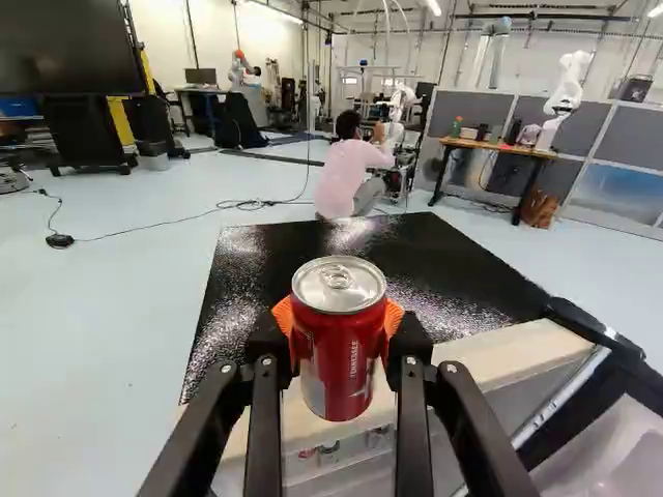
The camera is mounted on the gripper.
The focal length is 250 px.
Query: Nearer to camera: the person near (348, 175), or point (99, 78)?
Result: The person near (348, 175)
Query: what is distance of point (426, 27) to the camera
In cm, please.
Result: About 613.5 cm
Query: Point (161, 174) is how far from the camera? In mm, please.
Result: About 3397 mm
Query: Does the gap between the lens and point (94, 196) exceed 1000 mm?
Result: Yes
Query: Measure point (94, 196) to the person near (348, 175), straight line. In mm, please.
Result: About 2792 mm
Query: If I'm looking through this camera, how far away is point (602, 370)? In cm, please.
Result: About 28.2 cm
